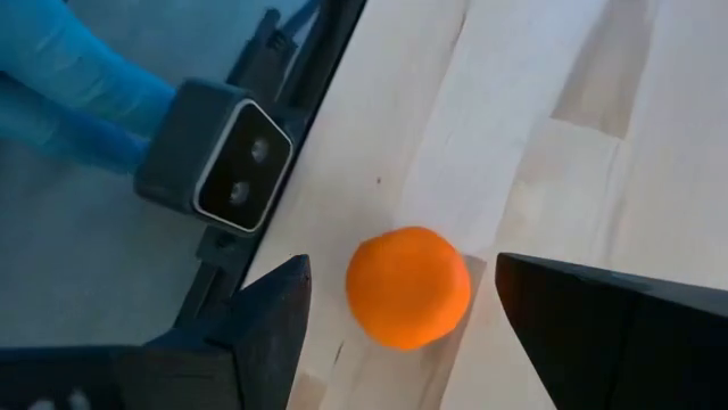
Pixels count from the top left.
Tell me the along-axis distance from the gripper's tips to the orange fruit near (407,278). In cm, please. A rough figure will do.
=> Looks like 1cm.
